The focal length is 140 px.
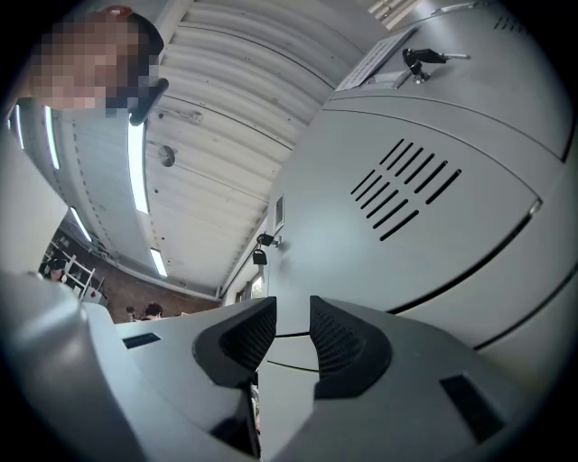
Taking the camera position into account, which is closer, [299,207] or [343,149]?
[343,149]

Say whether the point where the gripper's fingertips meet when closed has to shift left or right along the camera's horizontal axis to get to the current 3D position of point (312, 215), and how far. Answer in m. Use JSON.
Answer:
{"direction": "right", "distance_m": 0.034}

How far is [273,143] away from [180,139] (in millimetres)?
1017

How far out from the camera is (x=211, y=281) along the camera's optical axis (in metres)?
3.462

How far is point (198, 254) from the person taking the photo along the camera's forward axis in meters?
2.478

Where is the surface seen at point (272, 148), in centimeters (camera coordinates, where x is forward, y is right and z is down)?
(128.3, -17.7, -83.8)

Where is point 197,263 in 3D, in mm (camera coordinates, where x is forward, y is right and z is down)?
(2730, -2092, 757)

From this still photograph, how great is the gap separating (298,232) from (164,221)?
266.5cm

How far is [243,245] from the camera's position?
2363 mm

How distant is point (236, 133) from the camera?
1.142 m

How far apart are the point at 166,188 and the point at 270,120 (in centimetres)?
157.8

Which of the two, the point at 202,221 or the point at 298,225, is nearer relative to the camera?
the point at 298,225

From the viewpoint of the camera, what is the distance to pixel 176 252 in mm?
2413

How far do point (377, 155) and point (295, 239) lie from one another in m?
0.134

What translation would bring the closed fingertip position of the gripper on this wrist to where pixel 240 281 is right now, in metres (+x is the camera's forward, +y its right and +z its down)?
(2.629, -1.034, 1.044)

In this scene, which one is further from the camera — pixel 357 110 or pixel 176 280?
pixel 176 280

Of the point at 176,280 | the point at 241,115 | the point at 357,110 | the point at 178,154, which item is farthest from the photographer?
the point at 176,280

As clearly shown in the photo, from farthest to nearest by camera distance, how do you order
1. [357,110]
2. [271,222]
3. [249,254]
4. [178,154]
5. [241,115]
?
[249,254], [178,154], [241,115], [271,222], [357,110]

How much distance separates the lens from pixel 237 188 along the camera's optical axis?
157.3 cm

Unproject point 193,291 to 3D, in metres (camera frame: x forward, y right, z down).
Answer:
(3.284, -2.759, 1.794)

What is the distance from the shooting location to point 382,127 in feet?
0.378

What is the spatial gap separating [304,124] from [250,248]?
1799mm

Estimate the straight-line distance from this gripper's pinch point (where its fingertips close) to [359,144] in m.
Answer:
0.175

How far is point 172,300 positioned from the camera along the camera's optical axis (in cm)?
295.6

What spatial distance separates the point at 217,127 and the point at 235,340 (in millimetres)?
1616

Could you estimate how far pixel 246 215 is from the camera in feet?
6.175

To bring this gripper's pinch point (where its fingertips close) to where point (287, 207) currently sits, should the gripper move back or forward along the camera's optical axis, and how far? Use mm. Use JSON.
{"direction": "forward", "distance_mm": 138}
